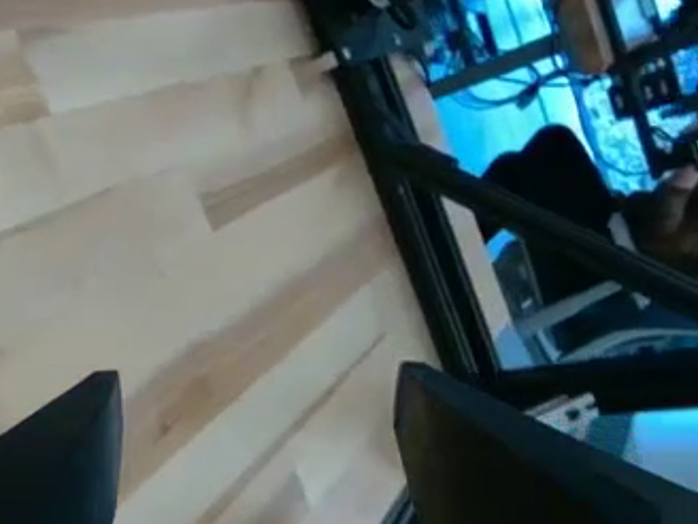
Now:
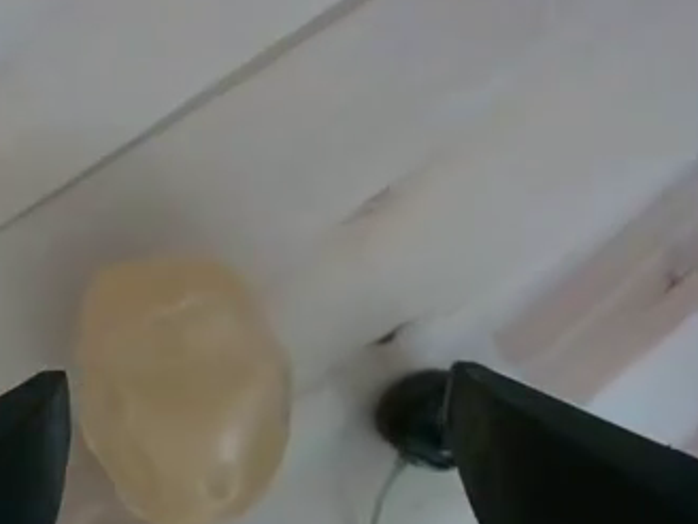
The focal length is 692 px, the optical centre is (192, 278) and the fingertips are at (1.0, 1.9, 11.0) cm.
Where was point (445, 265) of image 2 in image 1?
[32, 400]
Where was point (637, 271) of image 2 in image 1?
[148, 416]
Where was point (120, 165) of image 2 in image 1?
out of view
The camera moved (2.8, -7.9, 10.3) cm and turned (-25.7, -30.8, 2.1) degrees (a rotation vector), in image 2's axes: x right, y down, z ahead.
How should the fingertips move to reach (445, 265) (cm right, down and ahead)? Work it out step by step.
Match in image 1: (32, 400)
Lens distortion: small
Corrected for the turn = (32, 400) rotated by (25.7, 30.8, -2.1) degrees = (420, 73)
Shift in y = 73 - 265 = -192 px
Pixels from centre = 73 - 278 = -205 px
Depth = (focal length * move down - pixels from centre * move ahead) / shift = (692 * (-7.9) - (-205) * 10.3) / (-192) = (-5466.8 - (-2111.5)) / (-192) = -3355.3 / (-192) = 17.5 cm
Right of the camera = (x - centre x) * depth / focal length = (445 - 192) * 17.5 / 692 = 6.4 cm
Down from the camera = (y - centre y) * depth / focal length = (265 - 278) * 17.5 / 692 = -0.3 cm
From the fingertips = (right, down, depth) - fingertips = (6.4, -0.3, 17.5) - (1.0, 1.9, 11.0) = (5.4, -2.2, 6.5) cm
Would closing now pinch that exact spot? no
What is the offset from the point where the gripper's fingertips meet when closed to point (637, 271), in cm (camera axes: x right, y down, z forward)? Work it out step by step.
Match in image 1: (148, 416)
Lens distortion: small
Corrected for the turn = (148, 416) rotated by (25.7, 30.8, -2.1) degrees = (556, 83)
Shift in y = 83 - 271 = -188 px
Pixels from centre = 83 - 278 = -195 px
Depth = (focal length * move down - pixels from centre * move ahead) / shift = (692 * (-7.9) - (-195) * 10.3) / (-188) = (-5466.8 - (-2008.5)) / (-188) = -3458.3 / (-188) = 18.4 cm
Right of the camera ≈ 12.0 cm
Down from the camera ≈ -0.2 cm
From the fingertips = (right, down, depth) - fingertips = (12.0, -0.2, 18.4) - (1.0, 1.9, 11.0) = (11.0, -2.1, 7.4) cm
Would closing now pinch that exact spot? no
